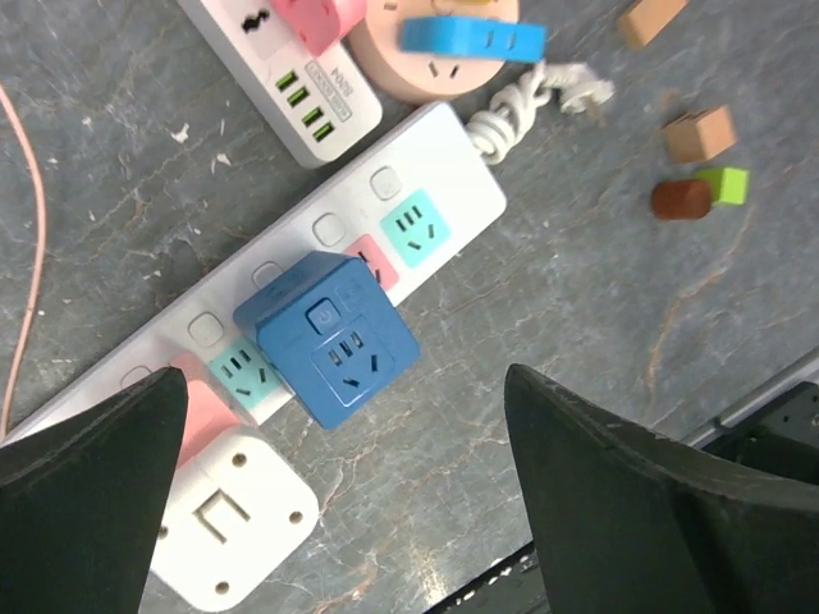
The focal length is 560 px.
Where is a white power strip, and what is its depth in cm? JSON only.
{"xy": [422, 165], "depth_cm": 31.4}
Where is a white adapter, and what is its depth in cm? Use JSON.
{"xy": [241, 511], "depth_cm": 22.4}
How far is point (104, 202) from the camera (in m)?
0.288
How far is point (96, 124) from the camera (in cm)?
28.2
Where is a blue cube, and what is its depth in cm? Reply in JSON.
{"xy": [320, 320], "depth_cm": 23.9}
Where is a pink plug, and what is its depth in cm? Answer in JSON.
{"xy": [324, 31], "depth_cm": 25.5}
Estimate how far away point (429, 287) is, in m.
0.359
